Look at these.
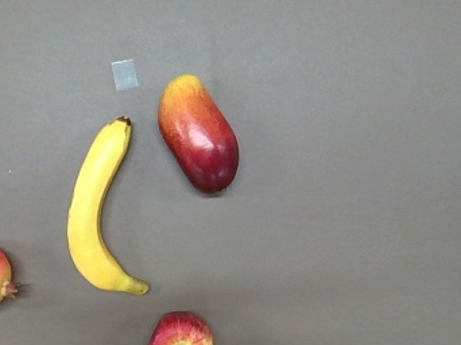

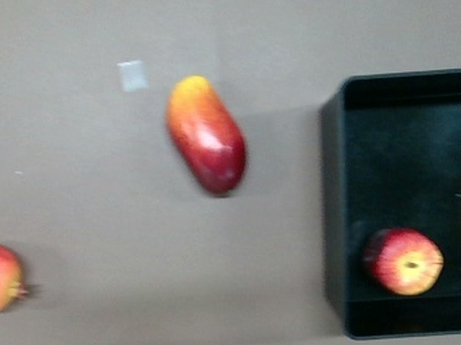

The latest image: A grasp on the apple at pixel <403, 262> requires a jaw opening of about 3in.
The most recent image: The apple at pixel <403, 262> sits 20in from the camera.
